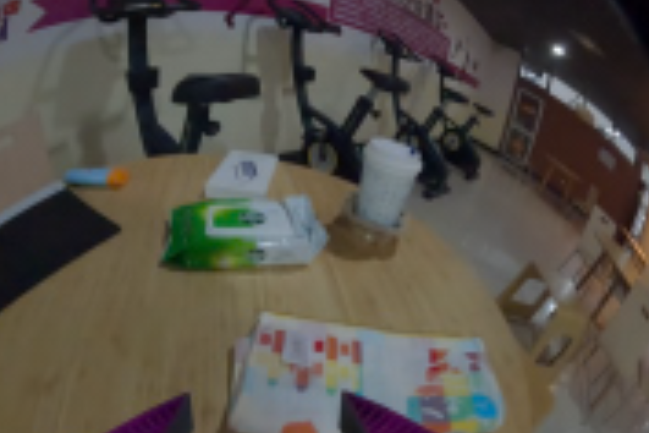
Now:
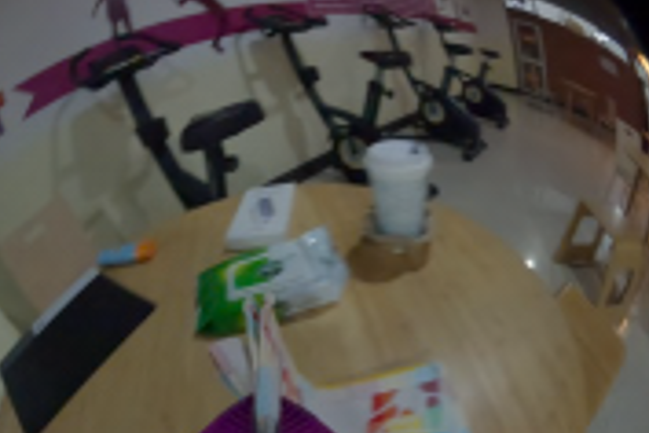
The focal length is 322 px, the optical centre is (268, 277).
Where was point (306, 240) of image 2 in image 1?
[288, 203]
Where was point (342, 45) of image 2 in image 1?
[345, 58]
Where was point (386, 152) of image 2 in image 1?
[386, 146]
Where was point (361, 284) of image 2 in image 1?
[332, 256]
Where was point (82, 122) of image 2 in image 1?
[79, 52]
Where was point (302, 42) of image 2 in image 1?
[309, 42]
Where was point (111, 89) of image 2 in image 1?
[118, 28]
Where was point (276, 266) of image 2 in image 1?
[258, 217]
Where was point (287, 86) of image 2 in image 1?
[279, 78]
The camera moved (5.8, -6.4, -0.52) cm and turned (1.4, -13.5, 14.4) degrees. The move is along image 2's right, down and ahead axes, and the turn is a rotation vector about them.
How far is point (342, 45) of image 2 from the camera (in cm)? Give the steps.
In image 1: (345, 58)
Lens distortion: too large to triangulate
Depth by eye ≈ 225.4 cm
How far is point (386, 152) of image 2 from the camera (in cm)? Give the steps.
In image 1: (386, 146)
Lens distortion: too large to triangulate
Depth by eye ≈ 37.8 cm
